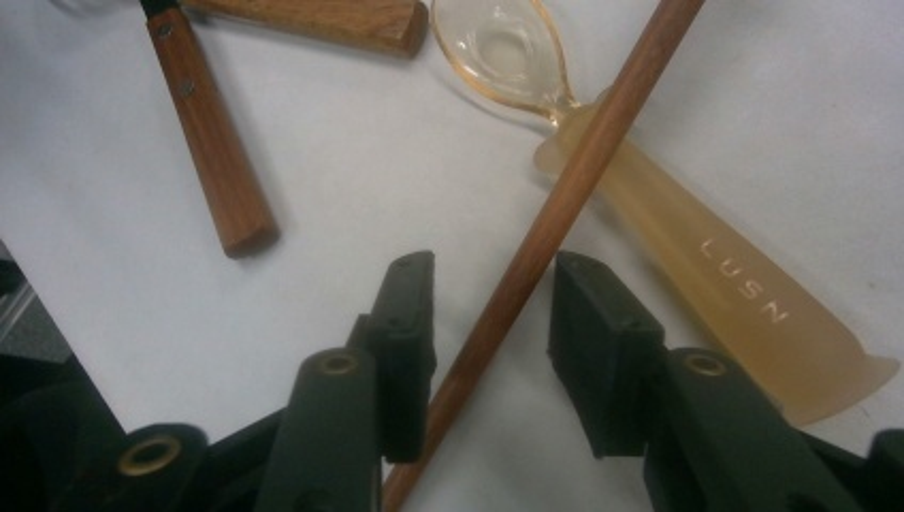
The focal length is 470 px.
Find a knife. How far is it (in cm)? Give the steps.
Pixel: (237, 203)
Endpoints: (185, 131), (227, 116)
Size in pixels = sqrt((227 - 185)^2 + (131 - 116)^2) = 45 px
Physical size ≈ 1.4 cm
Depth = focal length * physical size / size in pixels = 470 * 1.4 / 45 = 14.6 cm
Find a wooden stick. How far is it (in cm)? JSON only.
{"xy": [598, 133], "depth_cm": 9.9}
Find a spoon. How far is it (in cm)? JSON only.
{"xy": [770, 325], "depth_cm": 8.5}
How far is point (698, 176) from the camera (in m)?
0.109
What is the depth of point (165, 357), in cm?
14.3
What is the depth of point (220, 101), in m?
0.152
